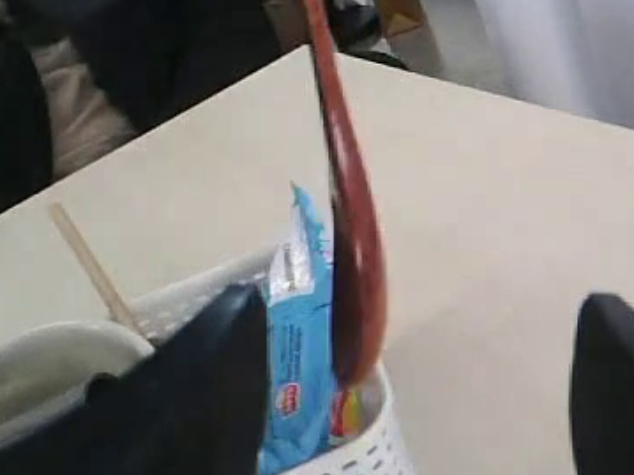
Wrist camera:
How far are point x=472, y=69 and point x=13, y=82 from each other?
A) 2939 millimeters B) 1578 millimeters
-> B
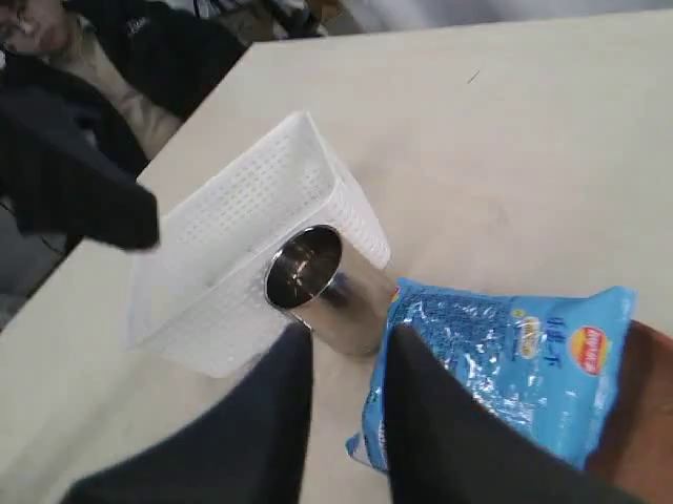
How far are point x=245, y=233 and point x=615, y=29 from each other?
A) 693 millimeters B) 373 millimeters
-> B
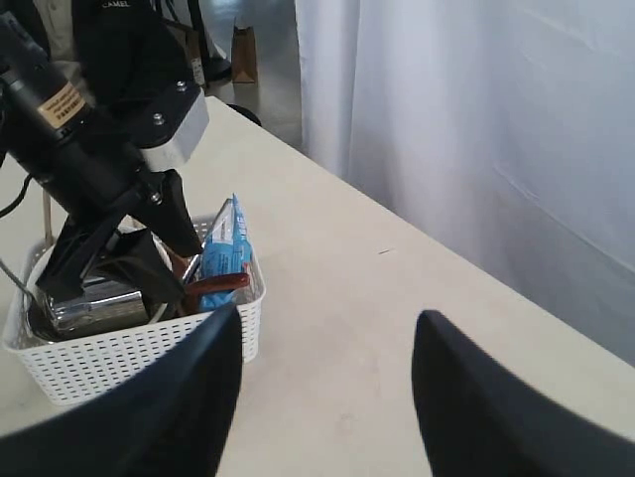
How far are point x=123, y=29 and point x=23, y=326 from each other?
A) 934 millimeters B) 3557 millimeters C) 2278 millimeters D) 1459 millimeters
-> A
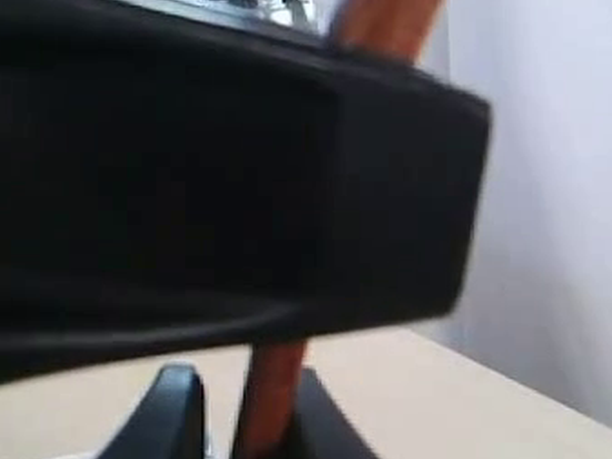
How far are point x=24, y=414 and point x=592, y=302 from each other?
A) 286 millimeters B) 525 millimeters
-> B
